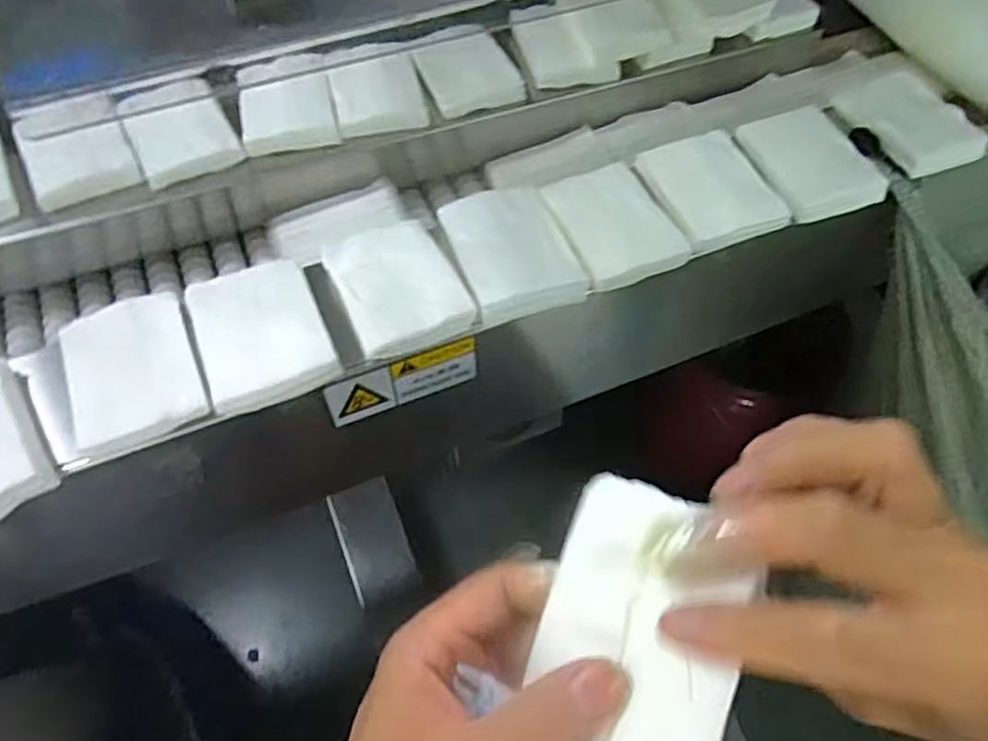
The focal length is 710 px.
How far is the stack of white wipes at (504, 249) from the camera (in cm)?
48.5
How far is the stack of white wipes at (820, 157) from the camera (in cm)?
53.1
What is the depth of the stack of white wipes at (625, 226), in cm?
49.4
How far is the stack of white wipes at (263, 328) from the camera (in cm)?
44.7
